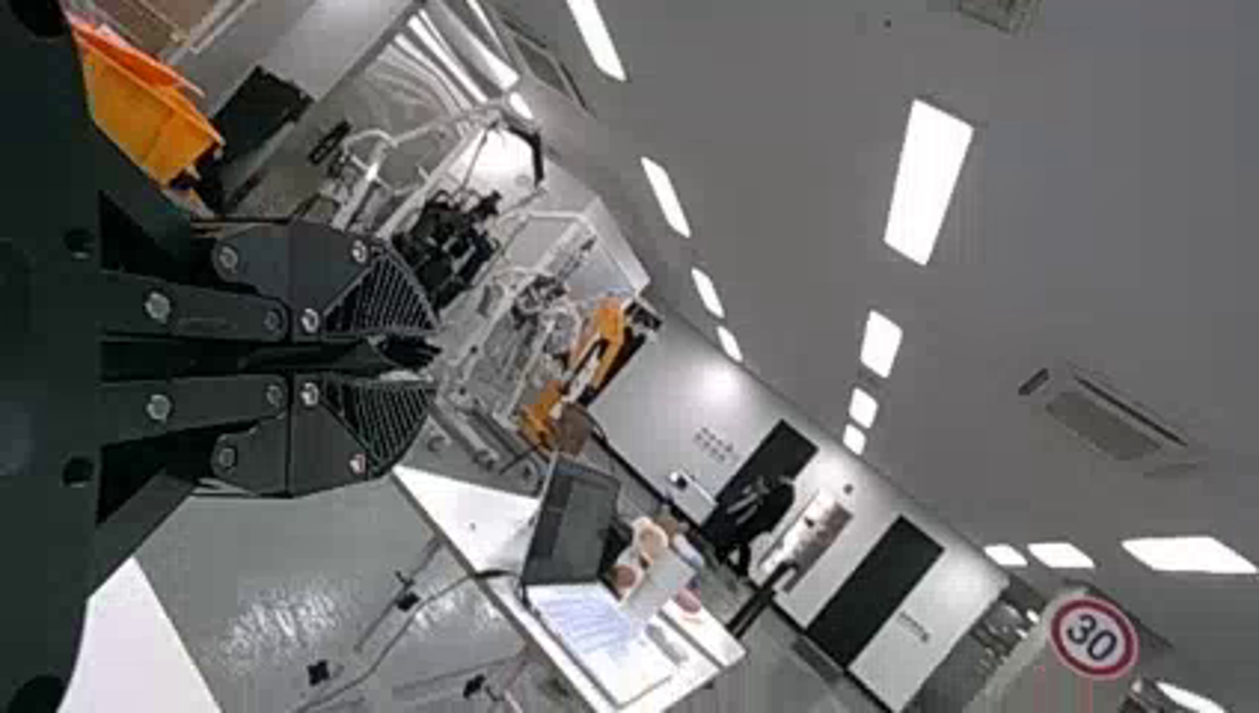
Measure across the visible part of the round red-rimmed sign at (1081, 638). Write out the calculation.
Physical size ≈ 47.8 cm
Edge pixels: (1052, 638), (1135, 638)
Size in the image = 1135 - 1052 = 83 px
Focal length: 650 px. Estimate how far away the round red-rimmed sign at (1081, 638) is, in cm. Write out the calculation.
Distance = focal length * physical size / size in the image = 650 * 47.8 / 83 = 374.3 cm
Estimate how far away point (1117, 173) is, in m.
2.235
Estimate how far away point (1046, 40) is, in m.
2.003
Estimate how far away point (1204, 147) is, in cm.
194.0
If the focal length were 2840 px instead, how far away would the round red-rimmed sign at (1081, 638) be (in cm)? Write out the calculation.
Distance = focal length * physical size / size in the image = 2840 * 47.8 / 83 = 1635.6 cm
